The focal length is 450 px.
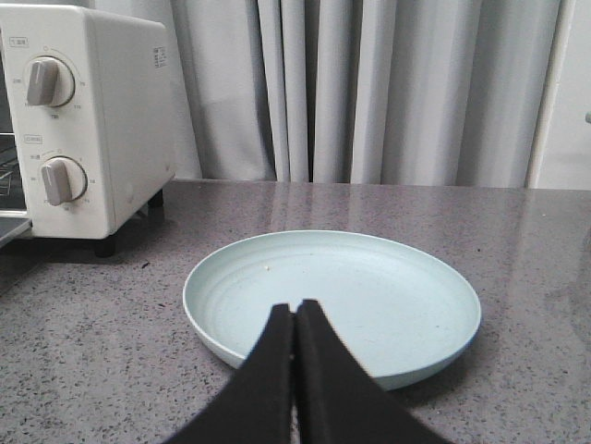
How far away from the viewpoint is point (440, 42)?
0.637 m

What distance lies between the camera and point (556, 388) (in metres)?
0.261

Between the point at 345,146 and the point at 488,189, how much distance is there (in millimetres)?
217

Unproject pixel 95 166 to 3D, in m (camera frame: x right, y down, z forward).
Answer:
(-0.159, -0.036, 0.356)

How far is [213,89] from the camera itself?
67.7cm

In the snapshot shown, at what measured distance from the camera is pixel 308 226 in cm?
50.0

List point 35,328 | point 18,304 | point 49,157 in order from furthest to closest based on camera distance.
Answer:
point 49,157
point 18,304
point 35,328

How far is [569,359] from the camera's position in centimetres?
28.7

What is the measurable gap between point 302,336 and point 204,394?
0.181 metres

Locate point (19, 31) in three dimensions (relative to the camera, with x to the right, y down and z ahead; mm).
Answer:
(-200, -129, 325)

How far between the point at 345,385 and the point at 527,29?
26.75 inches

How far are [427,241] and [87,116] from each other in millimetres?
333

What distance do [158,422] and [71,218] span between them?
8.16 inches

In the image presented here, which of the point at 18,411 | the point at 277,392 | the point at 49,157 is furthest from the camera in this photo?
the point at 49,157

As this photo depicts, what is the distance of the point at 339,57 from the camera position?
648mm

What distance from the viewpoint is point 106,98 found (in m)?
0.359

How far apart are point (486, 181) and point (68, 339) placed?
1.998ft

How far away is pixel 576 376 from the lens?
272 millimetres

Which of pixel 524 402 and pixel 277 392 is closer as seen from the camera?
pixel 277 392

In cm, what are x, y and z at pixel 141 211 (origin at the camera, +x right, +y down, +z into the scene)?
(-18.2, -0.1, 52.5)

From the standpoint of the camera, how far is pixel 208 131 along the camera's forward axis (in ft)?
2.287

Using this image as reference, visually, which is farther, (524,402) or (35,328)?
(35,328)

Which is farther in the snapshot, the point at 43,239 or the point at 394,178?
the point at 394,178
